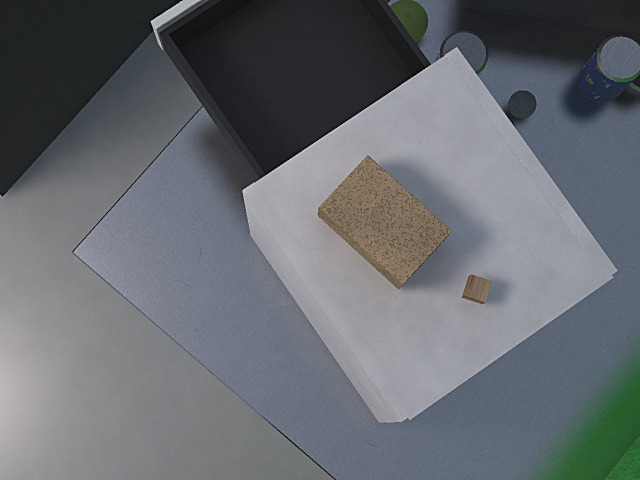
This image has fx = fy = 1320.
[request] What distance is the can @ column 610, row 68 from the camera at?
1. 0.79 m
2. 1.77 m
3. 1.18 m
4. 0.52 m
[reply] 2
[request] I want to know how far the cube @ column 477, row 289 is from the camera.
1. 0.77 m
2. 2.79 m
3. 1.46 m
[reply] 3
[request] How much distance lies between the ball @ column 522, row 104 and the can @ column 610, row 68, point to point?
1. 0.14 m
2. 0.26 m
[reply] 1
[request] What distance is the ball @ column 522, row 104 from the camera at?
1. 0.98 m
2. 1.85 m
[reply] 2
